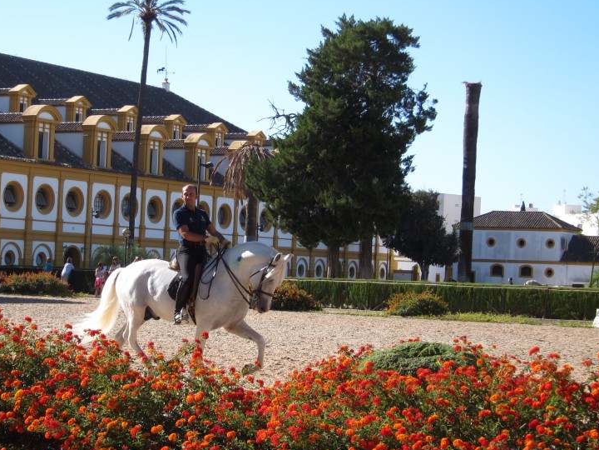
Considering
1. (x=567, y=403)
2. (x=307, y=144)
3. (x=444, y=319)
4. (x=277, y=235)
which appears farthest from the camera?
(x=277, y=235)

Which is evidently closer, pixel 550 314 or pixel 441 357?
pixel 441 357

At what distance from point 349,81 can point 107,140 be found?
17.0 meters

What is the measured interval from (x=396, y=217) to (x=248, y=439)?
4393 cm

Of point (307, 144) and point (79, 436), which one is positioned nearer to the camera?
point (79, 436)

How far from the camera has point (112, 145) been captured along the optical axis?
64.1m

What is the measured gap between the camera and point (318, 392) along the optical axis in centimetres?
791

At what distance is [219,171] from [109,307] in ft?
189

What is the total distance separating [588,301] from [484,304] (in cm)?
323

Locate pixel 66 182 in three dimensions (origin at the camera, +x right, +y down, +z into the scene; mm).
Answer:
(-12644, -2283, 57970)

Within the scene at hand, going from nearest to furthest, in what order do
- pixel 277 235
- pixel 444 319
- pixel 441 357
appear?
pixel 441 357, pixel 444 319, pixel 277 235

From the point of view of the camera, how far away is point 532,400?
7.17 meters

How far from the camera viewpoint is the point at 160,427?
7.42 metres

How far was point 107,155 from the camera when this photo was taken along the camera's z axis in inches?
2406

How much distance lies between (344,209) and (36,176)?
17046 millimetres

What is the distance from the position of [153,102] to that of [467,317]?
45.9 metres

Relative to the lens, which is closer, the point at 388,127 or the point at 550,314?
the point at 550,314

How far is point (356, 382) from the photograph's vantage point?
7922 millimetres

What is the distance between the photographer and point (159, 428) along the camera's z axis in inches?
292

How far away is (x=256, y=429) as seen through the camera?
7.38 m

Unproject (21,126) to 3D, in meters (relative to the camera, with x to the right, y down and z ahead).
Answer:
(-14.62, -5.18, 55.87)

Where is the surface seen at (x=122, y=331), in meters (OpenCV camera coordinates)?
(-2.44, 1.46, 14.80)

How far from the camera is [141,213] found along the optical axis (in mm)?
62906
